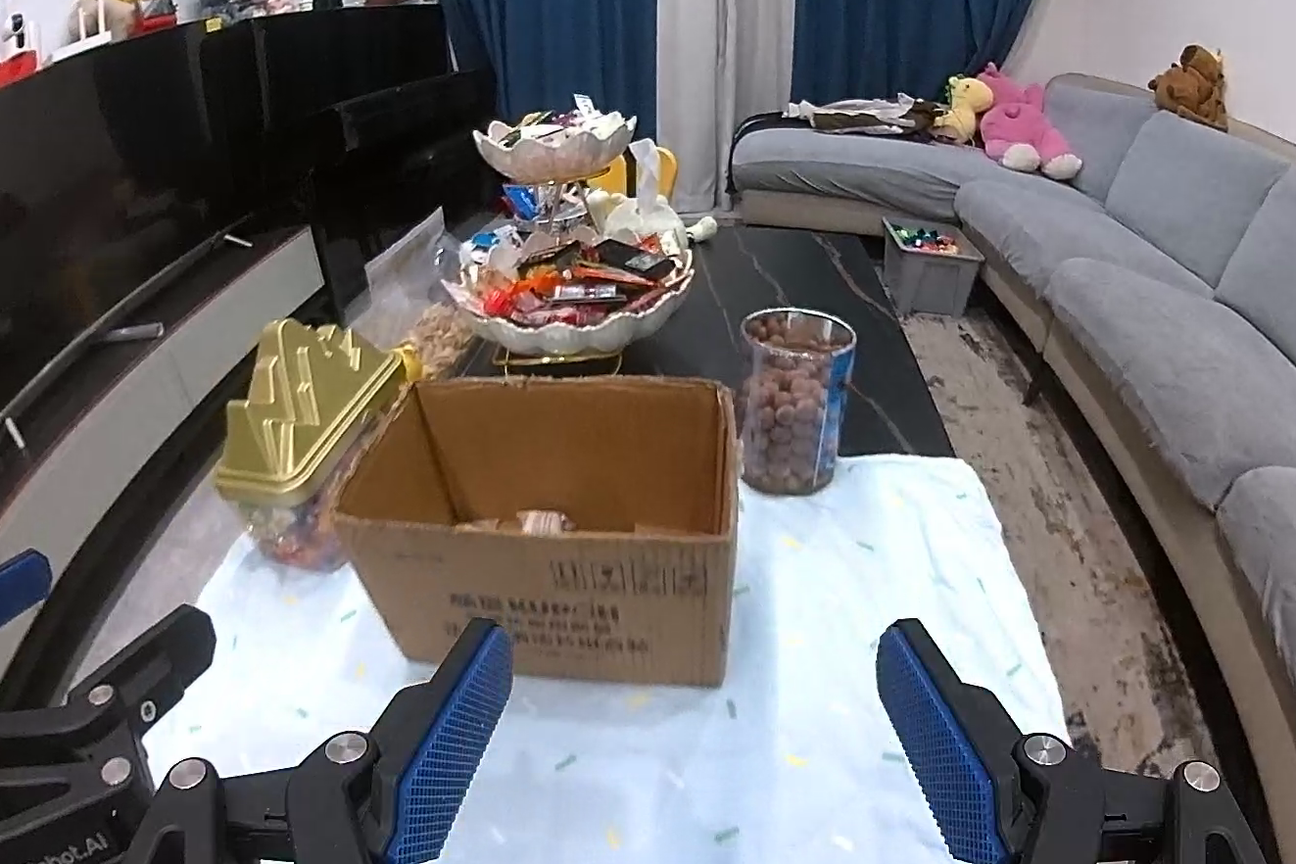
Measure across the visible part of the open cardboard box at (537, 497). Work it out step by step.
Actual size ~ 20.3 cm
Opposite edges: (529, 675), (543, 379)
Size in pixels = sqrt((543 - 529)**2 + (675 - 379)**2) = 296 px
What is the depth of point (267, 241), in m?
1.373
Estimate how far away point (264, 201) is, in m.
1.434
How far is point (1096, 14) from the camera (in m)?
1.676
